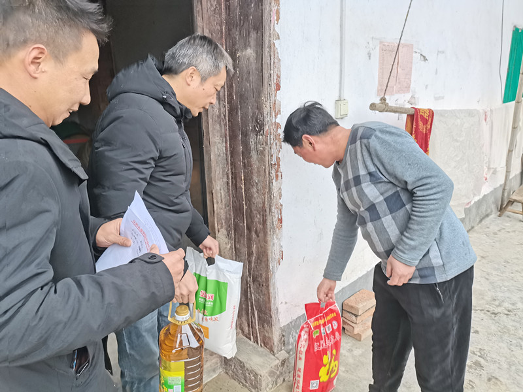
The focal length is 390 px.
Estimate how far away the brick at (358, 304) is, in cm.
253.7
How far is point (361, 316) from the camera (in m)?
2.503
